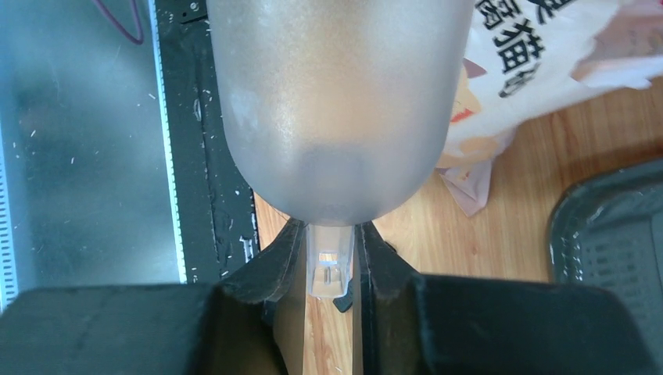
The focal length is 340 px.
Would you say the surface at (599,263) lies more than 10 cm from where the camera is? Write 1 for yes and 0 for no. 1
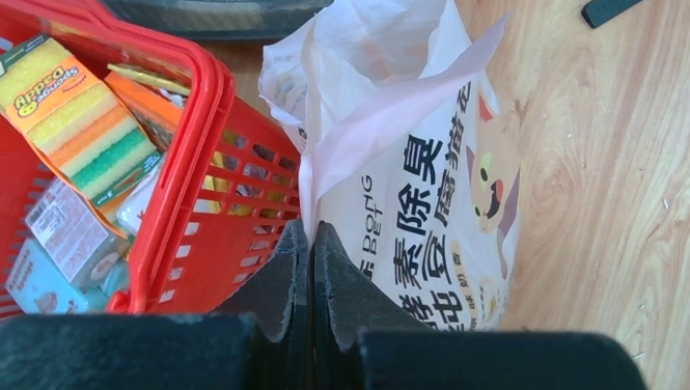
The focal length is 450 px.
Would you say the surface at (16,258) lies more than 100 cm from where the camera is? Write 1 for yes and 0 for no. 0
